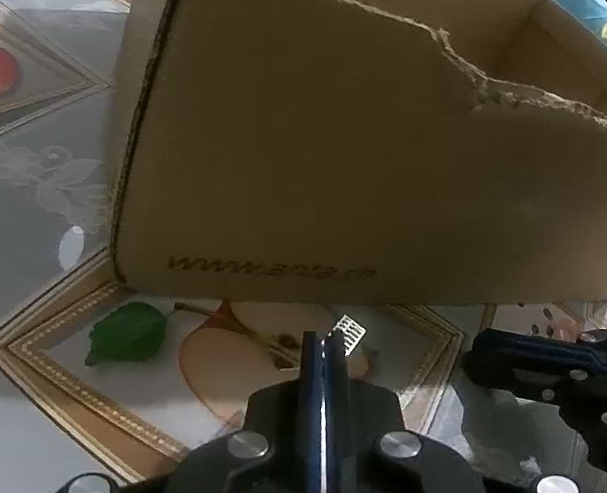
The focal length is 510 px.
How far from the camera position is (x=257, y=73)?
4.29 inches

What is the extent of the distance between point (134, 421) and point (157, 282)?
4.8cm

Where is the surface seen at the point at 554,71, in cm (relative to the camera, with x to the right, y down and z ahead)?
(19.5, -13.4, 33.9)

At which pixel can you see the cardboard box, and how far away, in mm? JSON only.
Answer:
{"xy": [361, 162], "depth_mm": 138}

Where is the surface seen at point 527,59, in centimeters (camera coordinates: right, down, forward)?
(18.3, -15.3, 36.3)

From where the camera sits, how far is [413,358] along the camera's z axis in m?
0.20

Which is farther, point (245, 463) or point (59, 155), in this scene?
point (59, 155)

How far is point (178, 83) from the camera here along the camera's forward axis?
107 millimetres

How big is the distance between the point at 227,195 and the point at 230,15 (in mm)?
55

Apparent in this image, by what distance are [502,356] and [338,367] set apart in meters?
0.11

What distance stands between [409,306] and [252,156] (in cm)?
11.8

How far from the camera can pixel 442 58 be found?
0.11 m

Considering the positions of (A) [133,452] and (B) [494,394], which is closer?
(A) [133,452]

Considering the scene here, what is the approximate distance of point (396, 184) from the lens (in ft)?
0.49

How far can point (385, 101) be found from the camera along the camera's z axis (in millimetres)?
122

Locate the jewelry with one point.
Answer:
(349, 335)

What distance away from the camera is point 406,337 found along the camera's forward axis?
0.21 meters

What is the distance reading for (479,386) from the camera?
0.20 metres

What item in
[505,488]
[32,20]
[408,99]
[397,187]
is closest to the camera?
[505,488]
